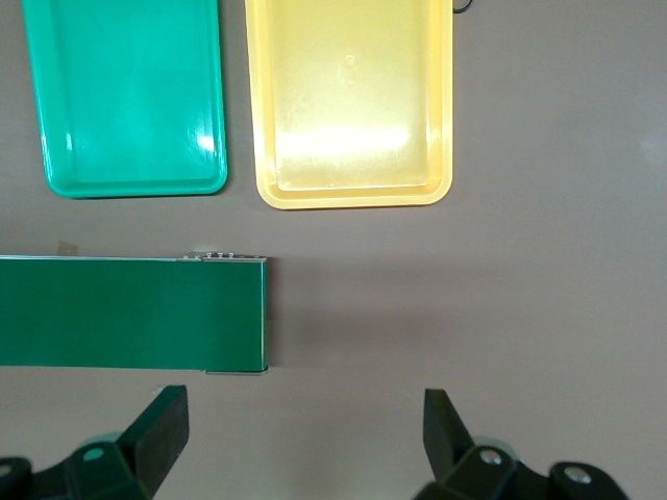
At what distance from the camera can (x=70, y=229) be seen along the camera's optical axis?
0.58 meters

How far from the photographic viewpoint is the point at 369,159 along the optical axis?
56.3cm

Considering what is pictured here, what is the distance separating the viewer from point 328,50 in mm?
541

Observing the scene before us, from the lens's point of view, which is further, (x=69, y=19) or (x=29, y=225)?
(x=29, y=225)

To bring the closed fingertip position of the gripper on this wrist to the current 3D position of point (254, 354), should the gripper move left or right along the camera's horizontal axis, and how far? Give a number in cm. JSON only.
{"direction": "left", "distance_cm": 9.8}

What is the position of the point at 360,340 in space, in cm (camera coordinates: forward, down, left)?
(60.1, 13.2, -3.6)

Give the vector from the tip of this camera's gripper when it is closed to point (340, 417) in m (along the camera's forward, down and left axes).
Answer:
(0.455, 0.195, -0.017)

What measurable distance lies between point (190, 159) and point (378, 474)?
557 mm

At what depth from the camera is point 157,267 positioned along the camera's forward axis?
0.52 meters

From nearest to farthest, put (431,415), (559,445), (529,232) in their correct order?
(431,415) → (529,232) → (559,445)

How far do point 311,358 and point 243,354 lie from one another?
112 mm

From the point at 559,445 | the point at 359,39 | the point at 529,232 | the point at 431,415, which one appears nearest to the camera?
the point at 431,415

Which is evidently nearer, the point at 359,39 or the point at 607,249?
the point at 359,39

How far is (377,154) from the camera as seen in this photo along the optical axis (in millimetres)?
562

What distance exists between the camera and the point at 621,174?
1.840 feet

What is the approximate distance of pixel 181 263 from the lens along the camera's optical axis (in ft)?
1.71

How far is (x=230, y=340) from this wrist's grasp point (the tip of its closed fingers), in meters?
0.40

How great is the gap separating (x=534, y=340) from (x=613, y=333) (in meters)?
0.12

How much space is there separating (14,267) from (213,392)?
31.9 centimetres

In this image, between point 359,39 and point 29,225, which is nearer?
point 359,39

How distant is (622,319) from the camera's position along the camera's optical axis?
0.59m

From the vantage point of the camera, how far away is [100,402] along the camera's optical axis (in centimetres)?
62.1

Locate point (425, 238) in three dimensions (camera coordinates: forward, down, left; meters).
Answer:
(0.577, -0.020, -0.128)

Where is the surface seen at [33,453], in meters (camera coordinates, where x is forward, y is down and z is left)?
(0.635, 0.321, 0.479)

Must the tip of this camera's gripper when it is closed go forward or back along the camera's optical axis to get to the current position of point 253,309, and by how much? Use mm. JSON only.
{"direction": "forward", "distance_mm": 366}

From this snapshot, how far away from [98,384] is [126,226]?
0.25 meters

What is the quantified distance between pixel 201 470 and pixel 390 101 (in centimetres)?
63.0
